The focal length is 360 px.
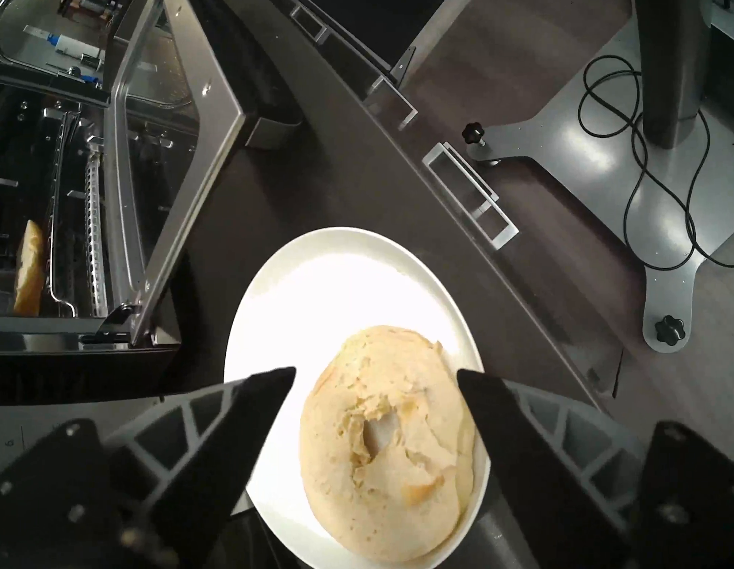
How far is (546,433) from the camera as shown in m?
0.086

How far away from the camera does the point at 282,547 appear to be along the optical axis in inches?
8.08

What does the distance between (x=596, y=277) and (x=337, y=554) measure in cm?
86.5

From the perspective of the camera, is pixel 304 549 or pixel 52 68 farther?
pixel 52 68

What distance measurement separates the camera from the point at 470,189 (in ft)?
0.930

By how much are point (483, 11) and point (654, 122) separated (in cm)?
77.2

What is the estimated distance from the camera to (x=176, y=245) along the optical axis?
191mm

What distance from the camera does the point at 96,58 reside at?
98.6 centimetres

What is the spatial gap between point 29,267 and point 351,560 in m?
0.312

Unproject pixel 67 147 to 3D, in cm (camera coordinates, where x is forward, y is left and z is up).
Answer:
(38.9, 38.0, 17.2)

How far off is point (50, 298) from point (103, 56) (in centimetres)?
126.0

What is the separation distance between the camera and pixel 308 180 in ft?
0.773

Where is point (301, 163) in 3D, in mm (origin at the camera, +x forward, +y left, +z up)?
(242, 45, 84)

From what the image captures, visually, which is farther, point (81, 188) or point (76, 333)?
point (81, 188)

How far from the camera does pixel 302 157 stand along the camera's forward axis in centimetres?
24.2

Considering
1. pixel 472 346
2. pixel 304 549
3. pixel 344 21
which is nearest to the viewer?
pixel 472 346

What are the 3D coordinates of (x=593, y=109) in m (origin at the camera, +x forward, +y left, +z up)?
(0.790, -0.558, 0.433)

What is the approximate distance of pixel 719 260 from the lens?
2.069 feet

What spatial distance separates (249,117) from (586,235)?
35.25 inches

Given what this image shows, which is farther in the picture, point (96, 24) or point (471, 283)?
point (96, 24)

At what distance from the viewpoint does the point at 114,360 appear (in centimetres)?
23.3

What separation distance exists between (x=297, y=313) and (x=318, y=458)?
0.085 meters

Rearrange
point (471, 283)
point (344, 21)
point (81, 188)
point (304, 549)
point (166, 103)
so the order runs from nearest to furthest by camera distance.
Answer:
point (471, 283), point (304, 549), point (81, 188), point (166, 103), point (344, 21)
